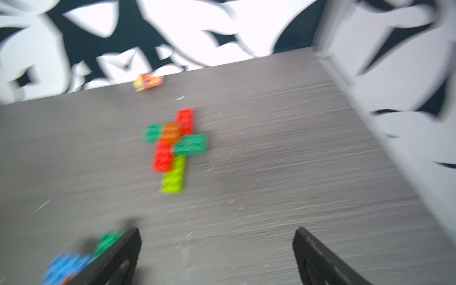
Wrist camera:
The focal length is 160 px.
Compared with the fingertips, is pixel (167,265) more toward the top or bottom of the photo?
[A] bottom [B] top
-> A
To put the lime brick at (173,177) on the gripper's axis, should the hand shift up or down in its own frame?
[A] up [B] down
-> B
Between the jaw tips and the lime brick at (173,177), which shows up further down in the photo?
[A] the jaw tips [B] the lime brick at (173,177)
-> A
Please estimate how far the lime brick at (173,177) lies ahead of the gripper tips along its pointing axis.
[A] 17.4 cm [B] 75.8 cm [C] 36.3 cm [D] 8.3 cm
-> A
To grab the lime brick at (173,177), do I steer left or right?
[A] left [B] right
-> A
